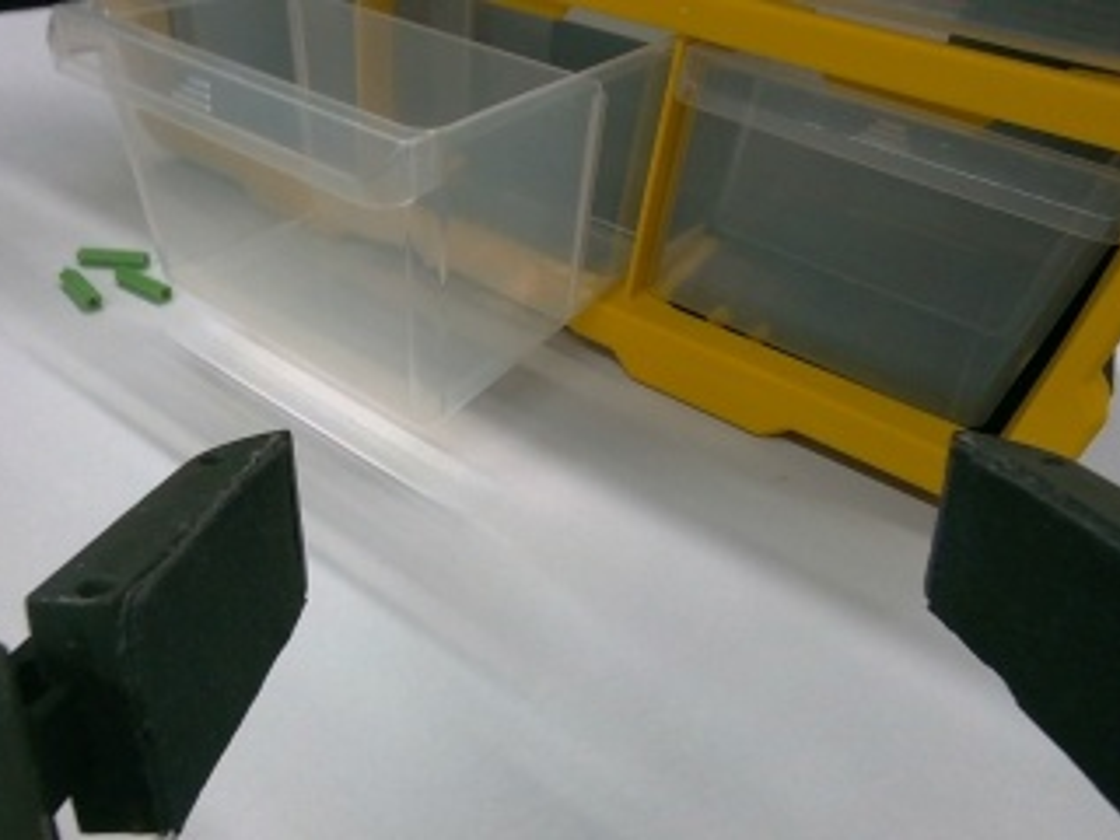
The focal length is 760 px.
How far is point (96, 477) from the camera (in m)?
0.20
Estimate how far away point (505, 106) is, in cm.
16.1
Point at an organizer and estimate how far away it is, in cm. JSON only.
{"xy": [372, 148], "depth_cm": 14.4}
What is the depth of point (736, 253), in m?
0.24
